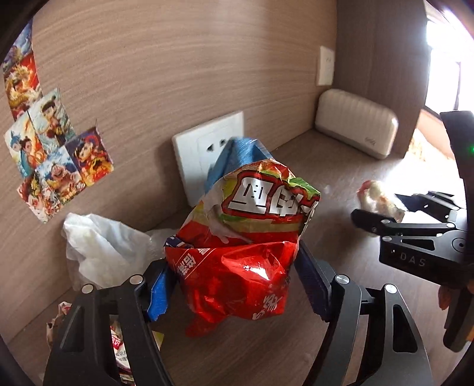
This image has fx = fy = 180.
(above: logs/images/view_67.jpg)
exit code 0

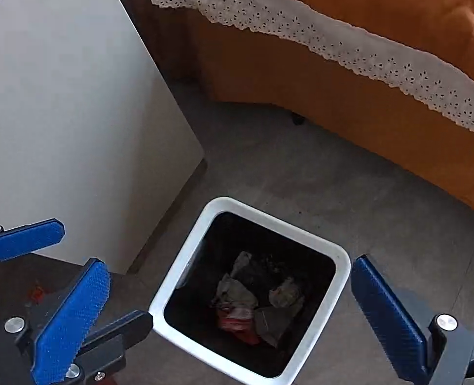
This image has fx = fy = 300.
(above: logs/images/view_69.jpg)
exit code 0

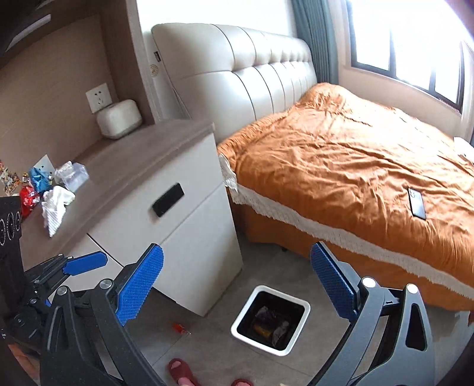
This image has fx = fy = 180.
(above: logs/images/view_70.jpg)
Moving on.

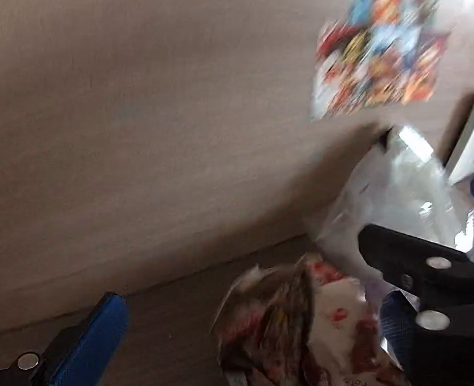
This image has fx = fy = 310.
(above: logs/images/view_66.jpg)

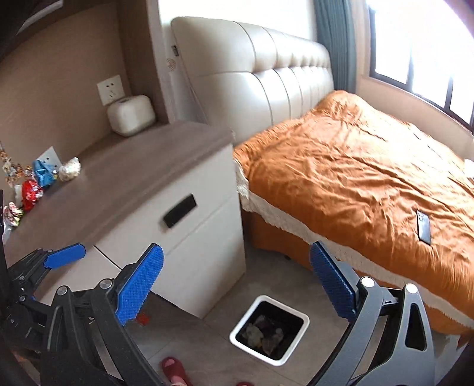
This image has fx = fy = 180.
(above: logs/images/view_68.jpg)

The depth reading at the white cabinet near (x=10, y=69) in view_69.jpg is 21 cm.
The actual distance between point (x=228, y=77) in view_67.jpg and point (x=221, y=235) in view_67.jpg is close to 15 cm.
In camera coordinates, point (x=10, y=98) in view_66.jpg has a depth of 7 cm.
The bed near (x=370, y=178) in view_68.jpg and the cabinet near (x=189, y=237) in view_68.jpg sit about 71 cm from each other.
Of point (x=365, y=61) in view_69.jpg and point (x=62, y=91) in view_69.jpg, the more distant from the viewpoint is point (x=365, y=61) in view_69.jpg.
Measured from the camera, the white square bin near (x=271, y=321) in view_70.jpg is 66 cm away.
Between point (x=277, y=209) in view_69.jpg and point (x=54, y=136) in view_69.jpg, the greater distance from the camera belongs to point (x=277, y=209) in view_69.jpg.
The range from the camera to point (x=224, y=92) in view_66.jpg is 10 cm.
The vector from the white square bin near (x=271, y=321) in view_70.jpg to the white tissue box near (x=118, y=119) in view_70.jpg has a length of 94 cm.
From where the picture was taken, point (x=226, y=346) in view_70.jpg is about 62 cm away.
